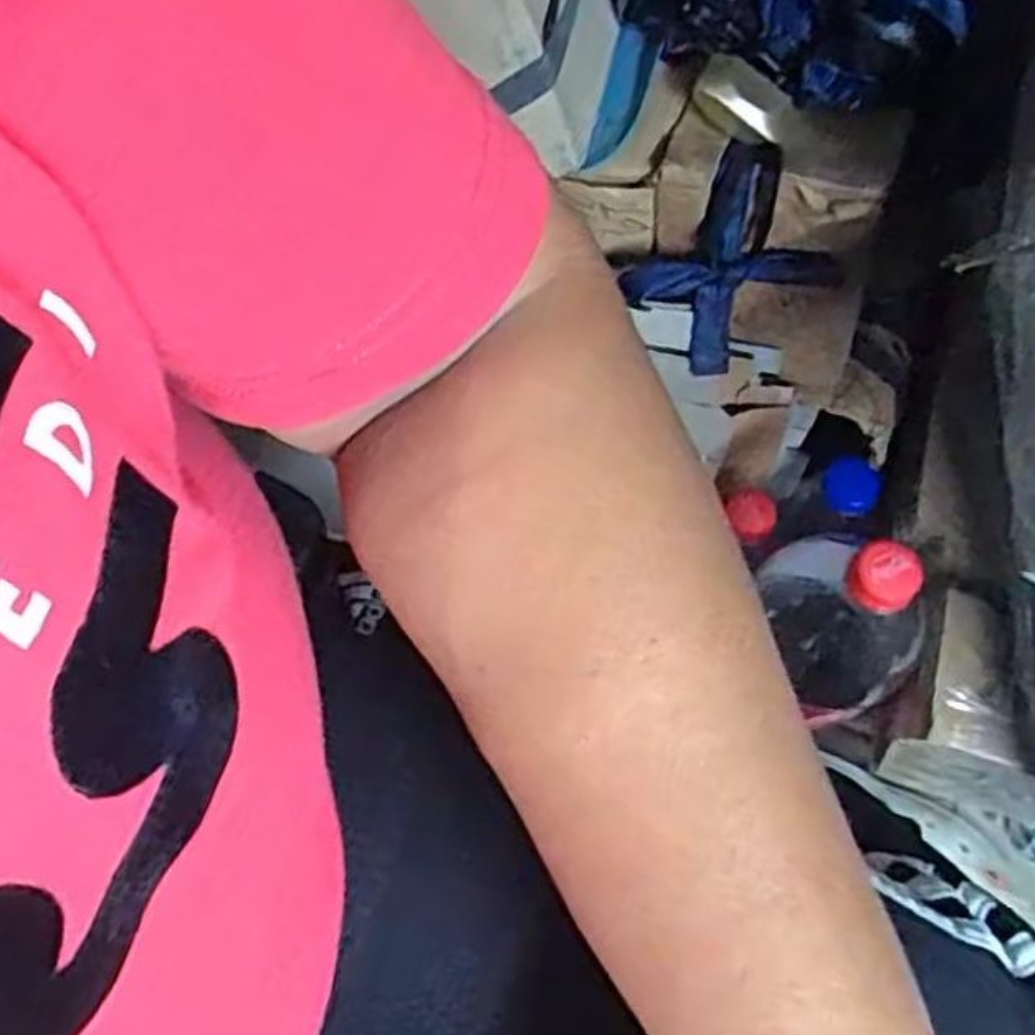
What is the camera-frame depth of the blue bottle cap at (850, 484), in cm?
58.8
